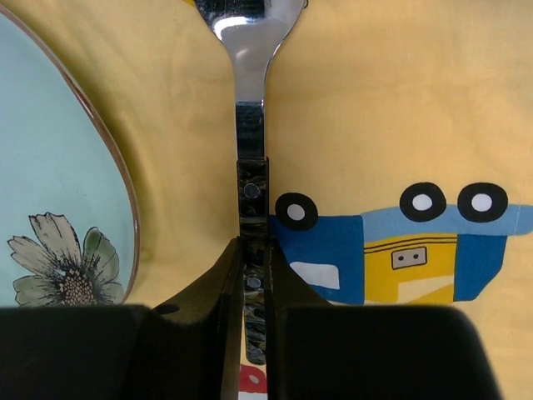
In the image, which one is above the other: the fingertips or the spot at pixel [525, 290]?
The fingertips

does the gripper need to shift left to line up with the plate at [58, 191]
Yes

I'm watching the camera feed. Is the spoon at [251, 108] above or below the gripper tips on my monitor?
Above

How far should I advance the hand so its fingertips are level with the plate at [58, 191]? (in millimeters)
31 millimeters

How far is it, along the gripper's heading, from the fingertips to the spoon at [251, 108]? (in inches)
1.0 inches

